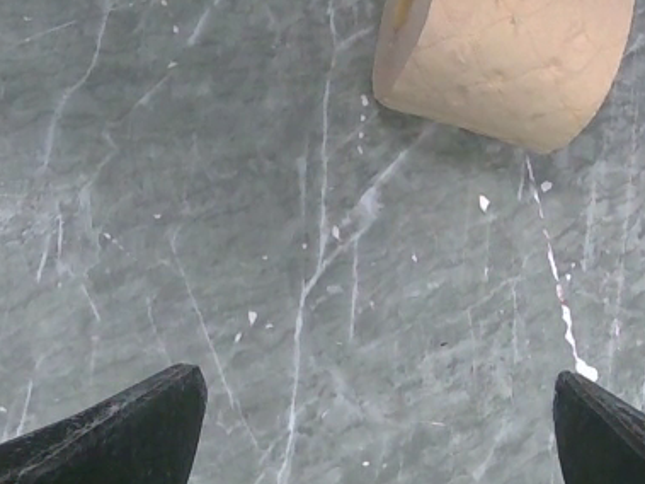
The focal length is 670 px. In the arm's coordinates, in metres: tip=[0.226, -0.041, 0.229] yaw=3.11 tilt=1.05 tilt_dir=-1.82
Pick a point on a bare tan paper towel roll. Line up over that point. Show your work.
Bare tan paper towel roll: pixel (504, 26)
Where the gripper would land: (264, 396)
Error right in the image ≈ 0.095 m
Error up in the image ≈ 0.177 m
Image right, in the arm's axes = (cos(yaw), sin(yaw)) = (cos(3.11), sin(3.11)) = (-1.000, 0.032)
Image up, in the arm's axes = (-sin(yaw), cos(yaw)) = (-0.032, -1.000)
Move = error right · image right + error up · image up = 0.095 · (-1.000, 0.032) + 0.177 · (-0.032, -1.000) = (-0.101, -0.174) m
New position = tip + move = (0.226, -0.041) + (-0.101, -0.174) = (0.125, -0.215) m
Distance to move = √((-0.101)² + (-0.174)²) = 0.201 m
Lined up to begin with (within 0.02 m)? 0.201 ≥ 0.02, so no
